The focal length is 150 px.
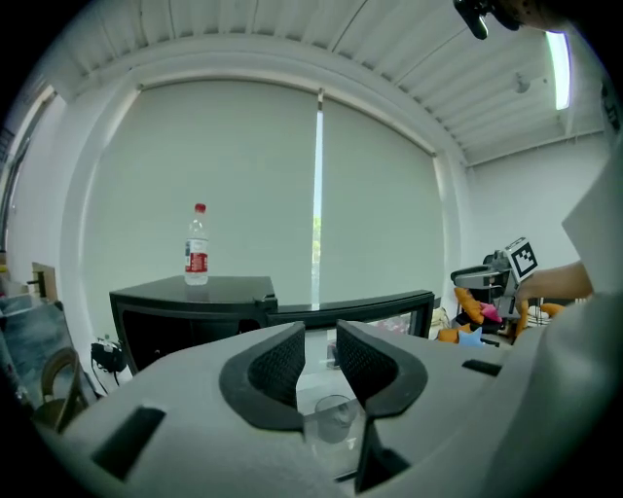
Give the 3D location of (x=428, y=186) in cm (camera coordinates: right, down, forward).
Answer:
(136.3, -76.3, 145.8)

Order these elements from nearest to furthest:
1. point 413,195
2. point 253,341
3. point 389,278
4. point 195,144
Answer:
point 253,341
point 195,144
point 389,278
point 413,195

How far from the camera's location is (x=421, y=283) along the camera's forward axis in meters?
1.342

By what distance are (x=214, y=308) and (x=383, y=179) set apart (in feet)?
4.641

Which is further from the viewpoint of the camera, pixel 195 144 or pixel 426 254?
pixel 426 254

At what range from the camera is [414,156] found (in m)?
1.388

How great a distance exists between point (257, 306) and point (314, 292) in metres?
0.734

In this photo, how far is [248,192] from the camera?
2.616ft

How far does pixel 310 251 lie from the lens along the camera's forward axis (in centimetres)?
92.7

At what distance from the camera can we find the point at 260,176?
2.692ft

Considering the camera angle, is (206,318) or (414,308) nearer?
(206,318)

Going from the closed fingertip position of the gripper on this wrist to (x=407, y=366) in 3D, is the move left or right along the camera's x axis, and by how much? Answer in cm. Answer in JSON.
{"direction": "right", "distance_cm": 3.2}

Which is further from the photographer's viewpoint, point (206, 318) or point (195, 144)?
point (195, 144)

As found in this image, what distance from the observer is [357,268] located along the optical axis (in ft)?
3.428

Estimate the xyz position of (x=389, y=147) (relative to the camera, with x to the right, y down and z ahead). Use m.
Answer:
(0.744, -1.033, 1.232)

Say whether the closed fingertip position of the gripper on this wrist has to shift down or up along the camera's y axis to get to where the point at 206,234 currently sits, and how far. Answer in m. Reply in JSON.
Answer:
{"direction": "up", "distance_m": 0.094}

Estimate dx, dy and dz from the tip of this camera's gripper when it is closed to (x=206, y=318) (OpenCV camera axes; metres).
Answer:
(-0.209, 0.075, 0.109)

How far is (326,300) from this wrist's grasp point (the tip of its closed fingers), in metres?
0.897

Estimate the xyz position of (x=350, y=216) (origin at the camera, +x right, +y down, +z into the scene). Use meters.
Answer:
(0.248, -0.234, 1.032)

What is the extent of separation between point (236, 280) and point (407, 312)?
1.706ft

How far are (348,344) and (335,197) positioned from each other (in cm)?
100.1

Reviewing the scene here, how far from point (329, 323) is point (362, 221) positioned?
955 millimetres

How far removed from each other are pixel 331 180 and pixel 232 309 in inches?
39.06

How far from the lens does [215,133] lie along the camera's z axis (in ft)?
2.314

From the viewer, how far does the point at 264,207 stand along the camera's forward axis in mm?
831

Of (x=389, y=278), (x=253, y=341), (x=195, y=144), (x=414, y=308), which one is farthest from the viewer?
(x=389, y=278)

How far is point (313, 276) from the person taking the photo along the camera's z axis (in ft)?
3.058
